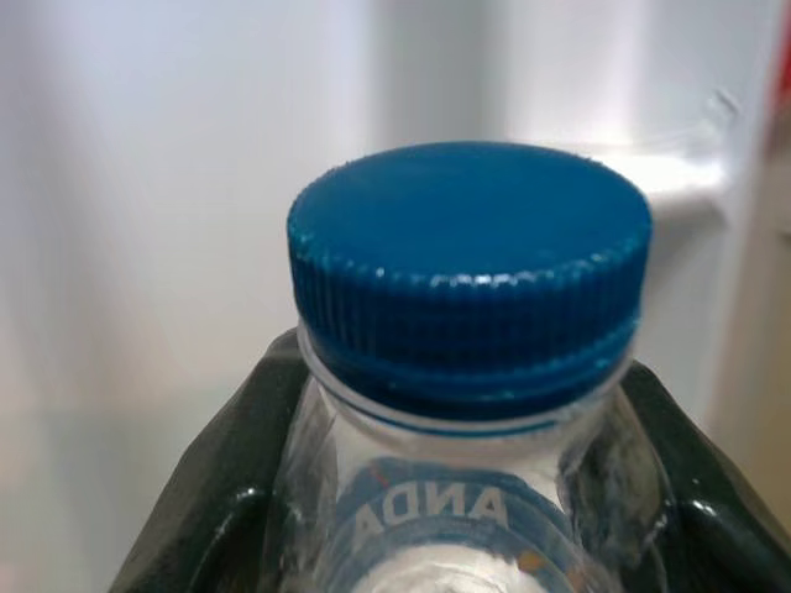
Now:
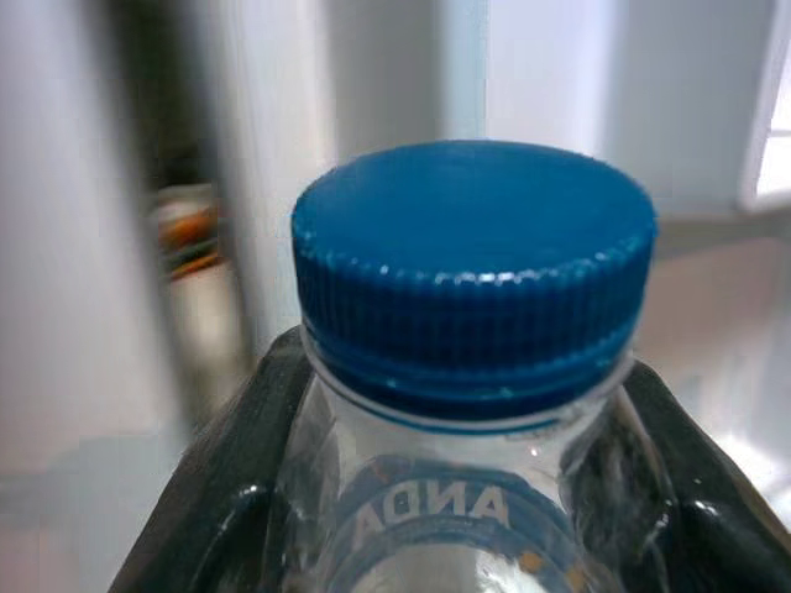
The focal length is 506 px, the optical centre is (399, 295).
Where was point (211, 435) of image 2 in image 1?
on the gripper
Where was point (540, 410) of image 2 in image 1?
on the gripper
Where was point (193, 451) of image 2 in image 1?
on the gripper
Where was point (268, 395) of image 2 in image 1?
on the gripper
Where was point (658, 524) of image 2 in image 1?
on the gripper
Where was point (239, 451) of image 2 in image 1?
on the gripper
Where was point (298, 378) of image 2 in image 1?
on the gripper
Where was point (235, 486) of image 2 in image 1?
on the gripper
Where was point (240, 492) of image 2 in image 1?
on the gripper
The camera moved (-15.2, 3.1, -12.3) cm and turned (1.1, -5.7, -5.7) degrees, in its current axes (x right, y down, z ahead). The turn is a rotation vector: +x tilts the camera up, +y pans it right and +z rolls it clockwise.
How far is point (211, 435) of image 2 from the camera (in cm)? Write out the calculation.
Same point in image 1: it moves with the camera, so can't triangulate
Depth by eye ≈ 6.7 cm
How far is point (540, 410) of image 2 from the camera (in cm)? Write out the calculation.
Same point in image 1: it moves with the camera, so can't triangulate
Depth by eye ≈ 6.3 cm
